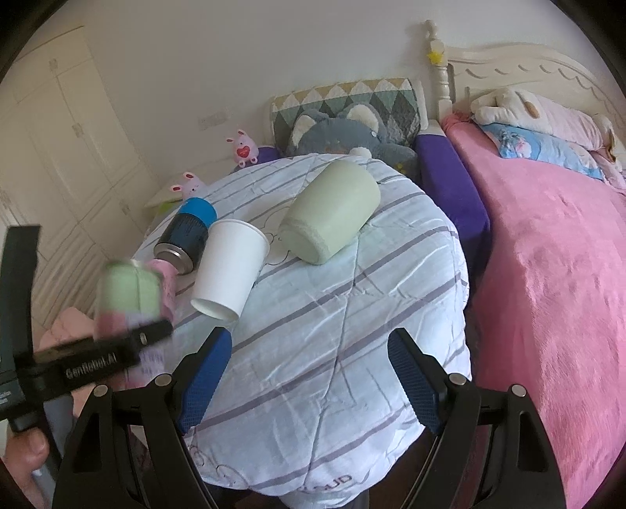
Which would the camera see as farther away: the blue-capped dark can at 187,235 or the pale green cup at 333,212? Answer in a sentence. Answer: In terms of distance to the camera, between the blue-capped dark can at 187,235 and the pale green cup at 333,212 the larger belongs to the blue-capped dark can.
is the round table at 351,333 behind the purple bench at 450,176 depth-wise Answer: Nope.
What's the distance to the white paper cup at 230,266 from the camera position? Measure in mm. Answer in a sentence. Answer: Seen from the camera, the white paper cup at 230,266 lies at a depth of 220 mm.
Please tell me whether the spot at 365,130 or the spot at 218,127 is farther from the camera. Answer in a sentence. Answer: Between the spot at 365,130 and the spot at 218,127, the greater distance from the camera belongs to the spot at 218,127.
